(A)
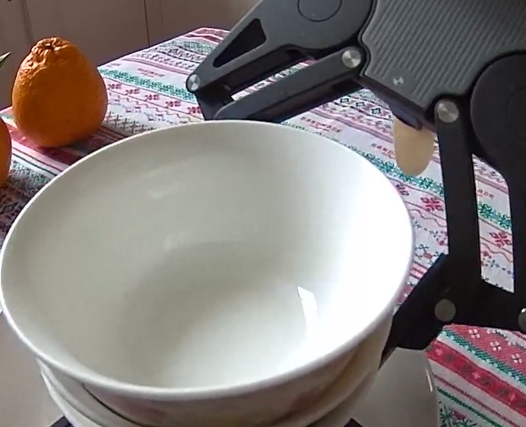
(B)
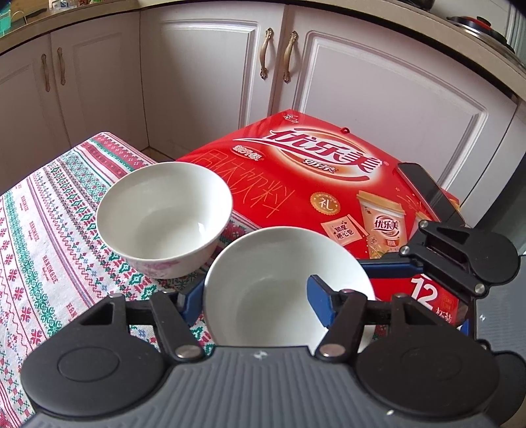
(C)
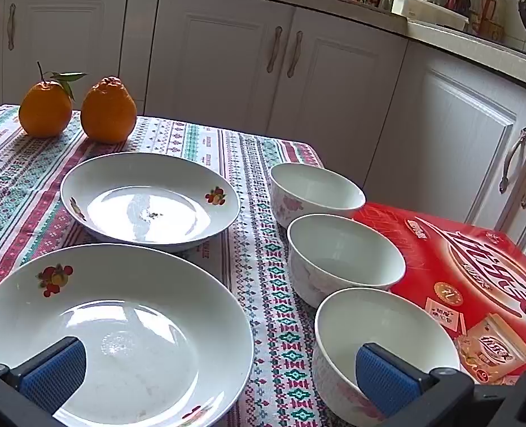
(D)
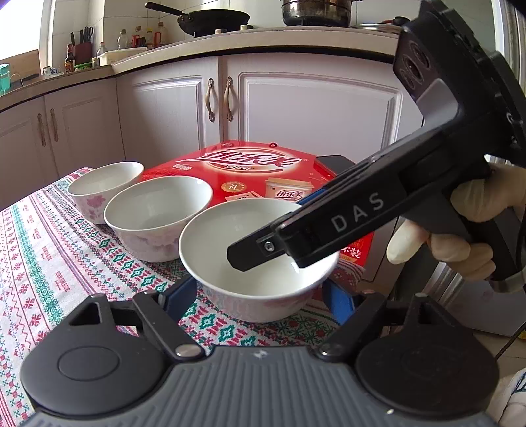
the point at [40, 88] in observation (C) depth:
51.7 centimeters.
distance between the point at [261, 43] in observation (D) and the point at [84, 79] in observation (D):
79.1 centimeters.
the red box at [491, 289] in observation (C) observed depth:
49.2 centimeters.
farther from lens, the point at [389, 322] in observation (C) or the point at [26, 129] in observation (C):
The point at [26, 129] in observation (C).
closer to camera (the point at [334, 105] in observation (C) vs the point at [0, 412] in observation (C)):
The point at [0, 412] in observation (C).
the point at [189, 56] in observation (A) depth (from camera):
57.5 centimeters.
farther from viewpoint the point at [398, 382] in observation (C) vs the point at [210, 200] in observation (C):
The point at [210, 200] in observation (C).
